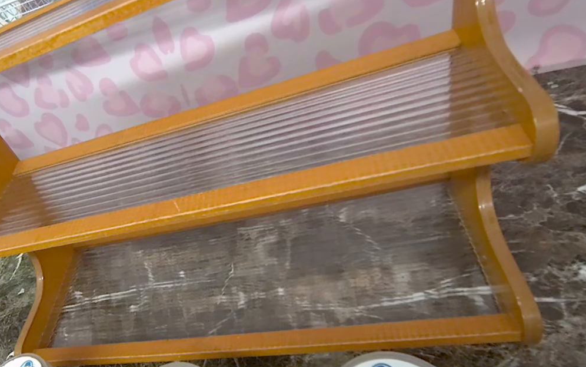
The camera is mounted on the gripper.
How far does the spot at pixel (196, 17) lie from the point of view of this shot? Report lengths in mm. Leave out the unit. 583
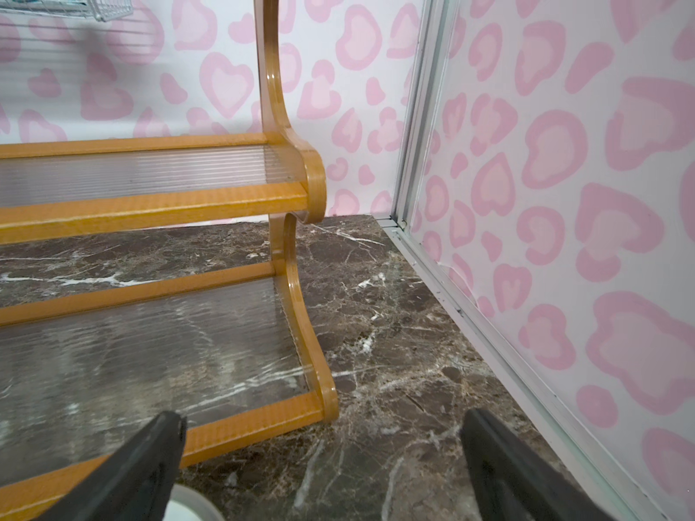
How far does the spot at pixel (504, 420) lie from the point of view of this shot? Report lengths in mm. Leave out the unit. 246
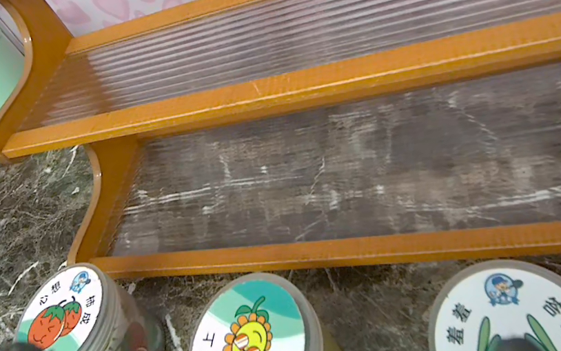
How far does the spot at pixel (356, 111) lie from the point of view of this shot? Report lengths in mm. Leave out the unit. 486
